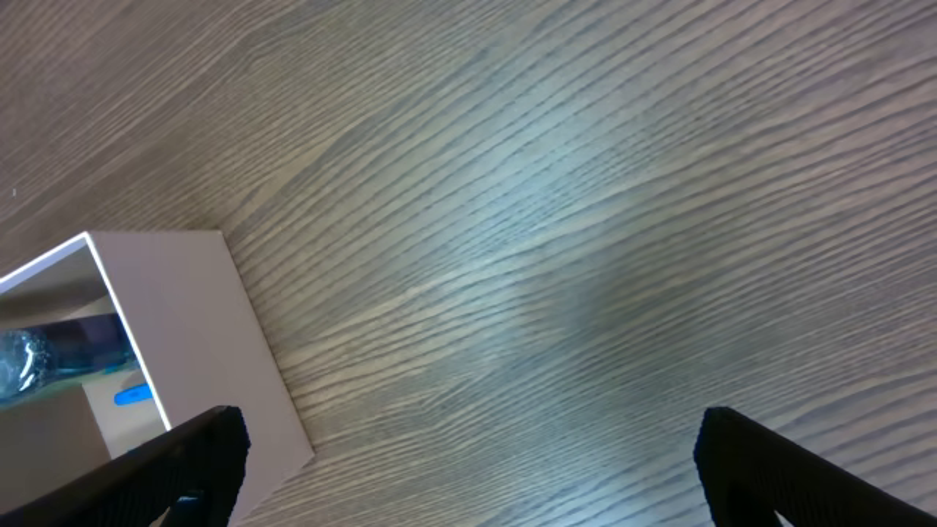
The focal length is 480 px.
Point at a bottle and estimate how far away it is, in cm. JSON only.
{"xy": [56, 352], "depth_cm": 29.2}
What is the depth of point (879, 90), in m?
0.262
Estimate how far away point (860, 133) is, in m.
0.265
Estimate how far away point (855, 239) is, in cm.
26.8
